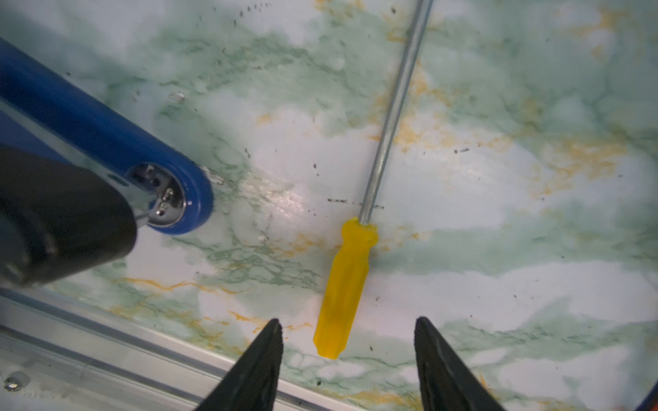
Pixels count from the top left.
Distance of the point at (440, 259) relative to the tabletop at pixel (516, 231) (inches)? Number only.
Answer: 1.4
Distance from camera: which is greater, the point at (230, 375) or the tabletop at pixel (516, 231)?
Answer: tabletop at pixel (516, 231)
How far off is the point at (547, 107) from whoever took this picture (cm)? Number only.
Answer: 9.0
